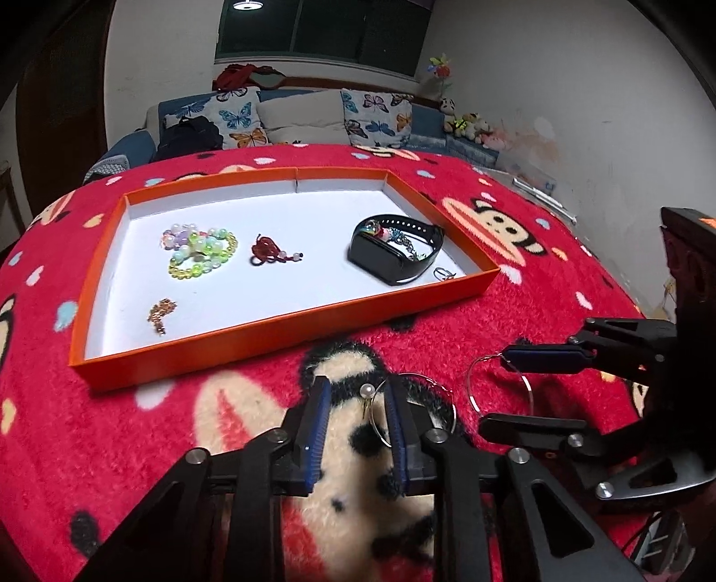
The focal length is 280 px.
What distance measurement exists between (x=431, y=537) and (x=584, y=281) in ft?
1.457

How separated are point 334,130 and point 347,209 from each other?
71.84 inches

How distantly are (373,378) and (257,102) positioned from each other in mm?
1955

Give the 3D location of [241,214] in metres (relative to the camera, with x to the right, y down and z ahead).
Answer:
(-0.123, -0.102, 0.258)

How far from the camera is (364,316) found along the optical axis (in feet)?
0.594

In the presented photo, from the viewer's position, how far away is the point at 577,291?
1.023 ft

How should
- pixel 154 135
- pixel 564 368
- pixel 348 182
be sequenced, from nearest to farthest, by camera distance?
pixel 564 368 → pixel 348 182 → pixel 154 135

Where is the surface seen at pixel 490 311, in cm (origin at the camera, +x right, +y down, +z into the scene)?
(12.6, 0.0, 24.2)

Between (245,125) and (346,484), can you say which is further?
(245,125)

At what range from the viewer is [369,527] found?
0.354 feet

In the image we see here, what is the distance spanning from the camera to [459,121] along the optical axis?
6.914 ft

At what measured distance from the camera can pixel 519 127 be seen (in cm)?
174.0

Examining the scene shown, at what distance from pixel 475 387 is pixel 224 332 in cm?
16.5

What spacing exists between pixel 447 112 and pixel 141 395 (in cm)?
315.8

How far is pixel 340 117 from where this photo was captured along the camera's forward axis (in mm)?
1657

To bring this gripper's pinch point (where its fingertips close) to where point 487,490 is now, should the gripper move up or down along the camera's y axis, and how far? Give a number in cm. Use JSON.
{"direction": "down", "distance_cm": 1.9}

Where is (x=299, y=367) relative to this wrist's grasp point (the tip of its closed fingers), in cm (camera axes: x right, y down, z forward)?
(-3.6, -0.1, 3.4)

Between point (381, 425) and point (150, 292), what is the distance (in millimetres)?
194

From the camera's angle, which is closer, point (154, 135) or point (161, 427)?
point (161, 427)

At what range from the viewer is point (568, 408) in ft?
0.575

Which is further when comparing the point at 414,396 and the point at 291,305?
the point at 291,305

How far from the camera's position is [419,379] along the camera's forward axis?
0.174 metres

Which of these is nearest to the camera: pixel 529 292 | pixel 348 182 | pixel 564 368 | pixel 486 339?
pixel 564 368

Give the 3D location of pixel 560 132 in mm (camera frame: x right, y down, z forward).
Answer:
(1668, -1480, 1446)

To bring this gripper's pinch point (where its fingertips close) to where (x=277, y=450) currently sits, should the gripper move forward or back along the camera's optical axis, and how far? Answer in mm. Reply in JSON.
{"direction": "back", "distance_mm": 59}

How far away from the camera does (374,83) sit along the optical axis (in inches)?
85.60

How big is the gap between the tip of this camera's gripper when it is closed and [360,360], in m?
0.047
